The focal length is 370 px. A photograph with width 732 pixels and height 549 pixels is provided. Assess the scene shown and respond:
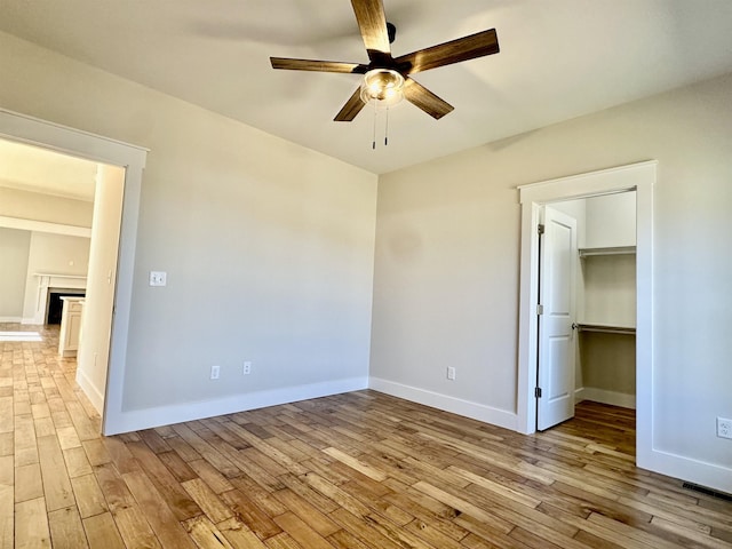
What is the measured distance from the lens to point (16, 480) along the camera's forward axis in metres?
2.06

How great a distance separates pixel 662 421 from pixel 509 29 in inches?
108

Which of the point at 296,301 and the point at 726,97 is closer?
the point at 726,97

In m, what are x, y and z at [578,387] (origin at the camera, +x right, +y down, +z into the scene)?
(2.58, 1.37, 4.50)

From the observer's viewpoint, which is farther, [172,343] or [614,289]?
[614,289]

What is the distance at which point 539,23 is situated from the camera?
6.77 ft

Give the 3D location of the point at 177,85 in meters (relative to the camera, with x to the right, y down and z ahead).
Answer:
(-1.47, -1.48, 2.89)

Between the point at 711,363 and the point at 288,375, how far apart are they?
3.42 meters

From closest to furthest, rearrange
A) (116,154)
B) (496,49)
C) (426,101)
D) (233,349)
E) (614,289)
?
1. (496,49)
2. (426,101)
3. (116,154)
4. (233,349)
5. (614,289)

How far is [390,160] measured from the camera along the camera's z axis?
13.9 ft

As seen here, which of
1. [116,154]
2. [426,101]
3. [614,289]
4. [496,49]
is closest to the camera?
[496,49]

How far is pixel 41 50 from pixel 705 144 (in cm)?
453

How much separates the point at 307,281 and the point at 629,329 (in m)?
3.65

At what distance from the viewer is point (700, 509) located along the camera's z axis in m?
2.09

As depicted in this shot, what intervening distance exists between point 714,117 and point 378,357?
12.0 ft

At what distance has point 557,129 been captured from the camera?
3.20m

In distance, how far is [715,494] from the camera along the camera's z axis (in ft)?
7.46

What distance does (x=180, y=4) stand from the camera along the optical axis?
2057mm

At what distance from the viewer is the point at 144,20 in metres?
2.19

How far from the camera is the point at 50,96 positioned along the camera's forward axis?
100 inches

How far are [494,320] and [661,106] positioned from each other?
207 cm

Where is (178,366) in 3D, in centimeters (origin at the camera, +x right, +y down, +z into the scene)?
(-158, 78, 313)

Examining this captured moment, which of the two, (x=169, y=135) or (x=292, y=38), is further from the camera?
(x=169, y=135)
